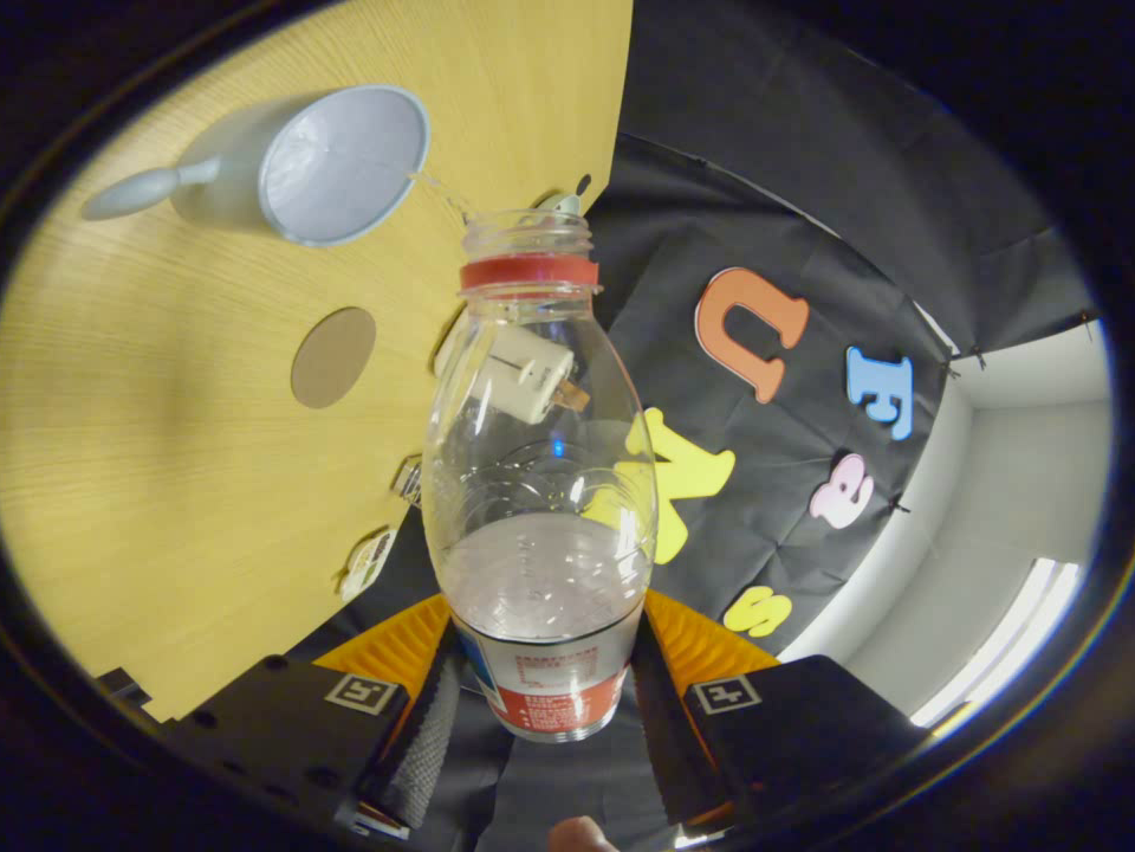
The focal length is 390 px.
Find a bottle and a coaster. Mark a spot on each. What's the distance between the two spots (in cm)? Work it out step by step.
Bottle: pixel (539, 473), depth ≈ 8.6 cm
Coaster: pixel (333, 357), depth ≈ 32.8 cm
Gap in the image plane ≈ 22.8 cm
Depth gap = 32.8 - 8.6 = 24.2 cm
Straight-line distance = √(gap in the image plane² + depth gap²) = √(22.8² + 24.2²) = 33.2 cm
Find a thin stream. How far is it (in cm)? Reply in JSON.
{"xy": [442, 192], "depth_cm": 30.4}
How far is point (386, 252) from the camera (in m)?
0.301
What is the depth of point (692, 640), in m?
0.096
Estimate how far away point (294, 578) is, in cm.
45.7
